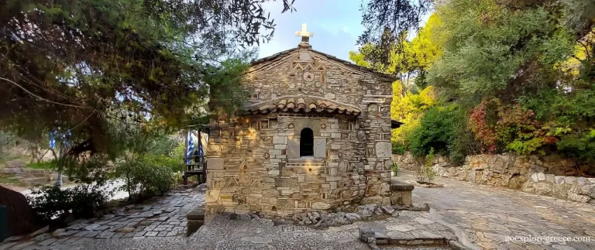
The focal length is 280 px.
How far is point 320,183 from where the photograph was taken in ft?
20.9

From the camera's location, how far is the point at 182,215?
26.0ft

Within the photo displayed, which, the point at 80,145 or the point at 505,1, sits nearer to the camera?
the point at 80,145

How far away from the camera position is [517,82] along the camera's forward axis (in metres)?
9.58

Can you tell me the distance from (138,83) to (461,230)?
621 centimetres

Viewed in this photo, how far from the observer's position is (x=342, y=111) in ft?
21.1

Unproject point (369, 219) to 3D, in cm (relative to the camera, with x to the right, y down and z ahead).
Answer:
(159, 207, 620)

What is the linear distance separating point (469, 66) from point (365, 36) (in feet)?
22.3

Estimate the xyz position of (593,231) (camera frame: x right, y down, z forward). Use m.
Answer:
(5.60, 2.01, 5.34)

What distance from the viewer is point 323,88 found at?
6.96 m

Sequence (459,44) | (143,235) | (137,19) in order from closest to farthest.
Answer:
(137,19)
(143,235)
(459,44)

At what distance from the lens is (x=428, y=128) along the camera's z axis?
47.7ft

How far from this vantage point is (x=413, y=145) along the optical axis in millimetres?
15195

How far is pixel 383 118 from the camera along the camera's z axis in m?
7.24

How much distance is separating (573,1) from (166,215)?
35.9 ft

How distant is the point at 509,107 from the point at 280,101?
8226 mm

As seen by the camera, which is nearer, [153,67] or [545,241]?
[153,67]

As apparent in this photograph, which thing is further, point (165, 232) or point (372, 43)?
point (165, 232)

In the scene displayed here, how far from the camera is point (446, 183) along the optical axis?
11633 millimetres

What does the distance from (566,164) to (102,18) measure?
12818mm

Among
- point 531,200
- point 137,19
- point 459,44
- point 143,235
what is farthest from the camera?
point 459,44

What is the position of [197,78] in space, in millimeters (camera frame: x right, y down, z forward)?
(-1631, -756, 4598)

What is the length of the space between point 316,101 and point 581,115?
26.7ft
